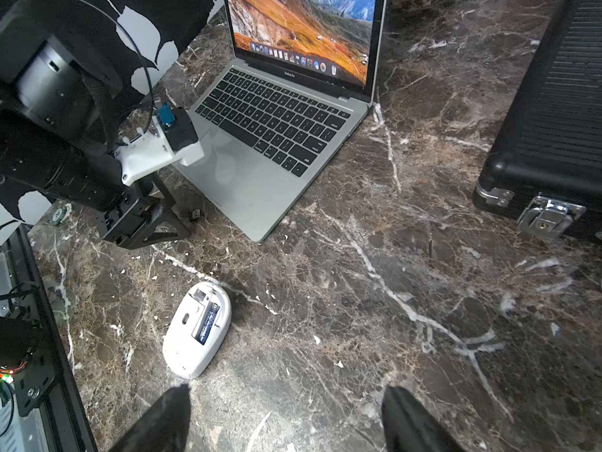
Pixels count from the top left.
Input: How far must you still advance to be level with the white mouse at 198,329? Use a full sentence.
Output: Projected onto the approach axis, the distance from the fingertips to the white mouse at 198,329 comes to 6.1 inches.
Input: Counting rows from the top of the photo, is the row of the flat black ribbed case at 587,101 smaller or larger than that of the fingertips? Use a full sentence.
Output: The row number is smaller for the flat black ribbed case at 587,101.
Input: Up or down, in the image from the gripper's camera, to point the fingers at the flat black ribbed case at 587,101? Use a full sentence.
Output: To line up on the flat black ribbed case at 587,101, the camera view shows the gripper should go up.
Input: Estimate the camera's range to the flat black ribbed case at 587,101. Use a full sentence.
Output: The flat black ribbed case at 587,101 sits 7.5 inches from the camera.
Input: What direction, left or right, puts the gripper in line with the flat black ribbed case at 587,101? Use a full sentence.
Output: To bring the tool in line with the flat black ribbed case at 587,101, nudge it right.
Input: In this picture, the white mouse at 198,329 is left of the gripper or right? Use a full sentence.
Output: Relative to my fingers, the white mouse at 198,329 is on my left.
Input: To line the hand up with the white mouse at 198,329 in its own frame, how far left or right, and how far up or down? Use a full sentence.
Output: The sideways and vertical offset from the gripper's axis to the white mouse at 198,329 is 3.6 inches left and 4.5 inches down.
